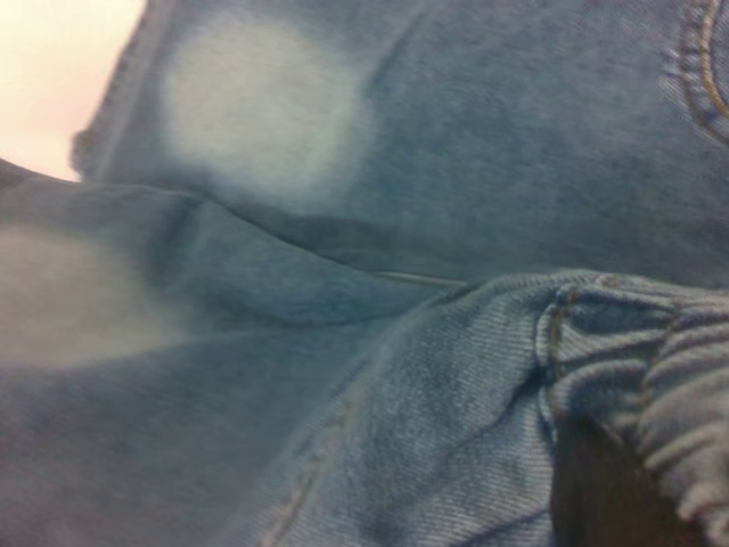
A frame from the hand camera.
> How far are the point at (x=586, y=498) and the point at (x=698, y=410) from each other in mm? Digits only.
37
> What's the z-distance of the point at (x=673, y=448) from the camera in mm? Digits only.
120
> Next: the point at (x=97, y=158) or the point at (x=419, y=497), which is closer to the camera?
point at (x=419, y=497)
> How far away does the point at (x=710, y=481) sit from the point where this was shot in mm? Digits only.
109
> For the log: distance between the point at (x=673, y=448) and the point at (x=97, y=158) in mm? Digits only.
440
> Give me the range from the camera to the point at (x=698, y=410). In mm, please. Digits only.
122
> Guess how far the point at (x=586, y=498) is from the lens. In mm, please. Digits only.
98
